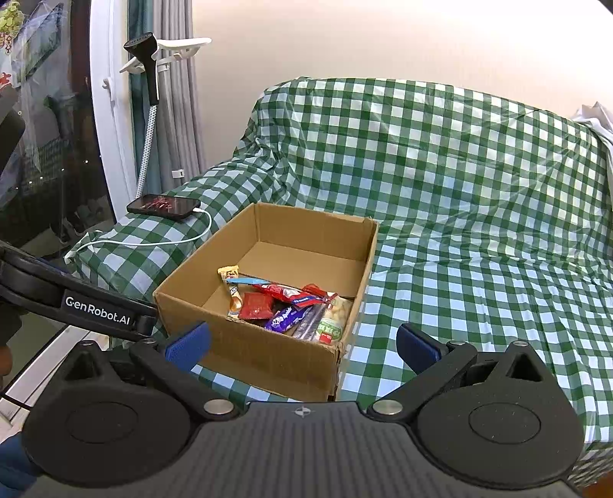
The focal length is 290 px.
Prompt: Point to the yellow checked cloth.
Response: Not visible

